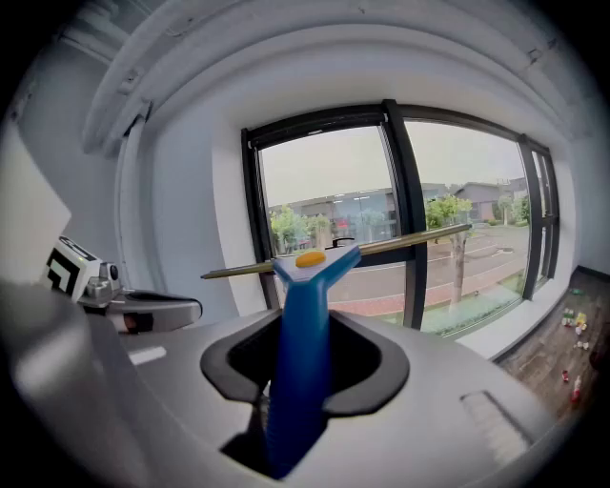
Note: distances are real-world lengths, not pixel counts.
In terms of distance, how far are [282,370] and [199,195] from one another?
699 millimetres

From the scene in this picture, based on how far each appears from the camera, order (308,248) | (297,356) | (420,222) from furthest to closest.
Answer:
(308,248)
(420,222)
(297,356)

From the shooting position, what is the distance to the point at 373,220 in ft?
2.568

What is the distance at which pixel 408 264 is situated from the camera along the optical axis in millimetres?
746

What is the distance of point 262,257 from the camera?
0.826m

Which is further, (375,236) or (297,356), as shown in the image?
(375,236)

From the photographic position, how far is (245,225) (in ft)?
2.460

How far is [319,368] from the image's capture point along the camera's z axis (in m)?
0.069

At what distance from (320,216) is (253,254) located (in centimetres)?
45.1

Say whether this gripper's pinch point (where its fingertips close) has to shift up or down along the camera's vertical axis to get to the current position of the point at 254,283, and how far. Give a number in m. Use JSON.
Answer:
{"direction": "down", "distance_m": 0.183}

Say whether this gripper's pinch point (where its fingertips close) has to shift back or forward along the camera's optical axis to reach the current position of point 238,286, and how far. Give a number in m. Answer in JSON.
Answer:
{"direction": "forward", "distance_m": 0.527}

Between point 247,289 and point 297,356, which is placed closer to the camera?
point 297,356

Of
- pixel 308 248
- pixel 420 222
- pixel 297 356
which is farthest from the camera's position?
pixel 308 248

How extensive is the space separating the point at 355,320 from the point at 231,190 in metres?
0.772

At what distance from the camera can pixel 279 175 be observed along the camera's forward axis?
0.852m

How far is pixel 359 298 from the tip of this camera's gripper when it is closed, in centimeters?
86.6

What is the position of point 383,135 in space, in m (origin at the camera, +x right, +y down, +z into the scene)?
(0.434, -0.600, 0.654)

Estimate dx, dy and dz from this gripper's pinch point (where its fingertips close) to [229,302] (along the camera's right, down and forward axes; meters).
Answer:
(-0.348, 0.228, 0.473)

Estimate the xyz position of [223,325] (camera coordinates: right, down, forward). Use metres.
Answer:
(-0.047, 0.047, 0.067)

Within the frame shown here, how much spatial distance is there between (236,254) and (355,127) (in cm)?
94.4

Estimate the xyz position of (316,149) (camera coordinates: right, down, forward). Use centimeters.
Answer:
(5.9, -56.3, 79.1)

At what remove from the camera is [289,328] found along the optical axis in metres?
0.083

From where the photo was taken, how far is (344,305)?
86.0 cm

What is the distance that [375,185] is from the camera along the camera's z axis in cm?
75.7

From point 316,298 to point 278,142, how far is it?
920mm

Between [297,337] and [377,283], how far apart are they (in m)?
0.881
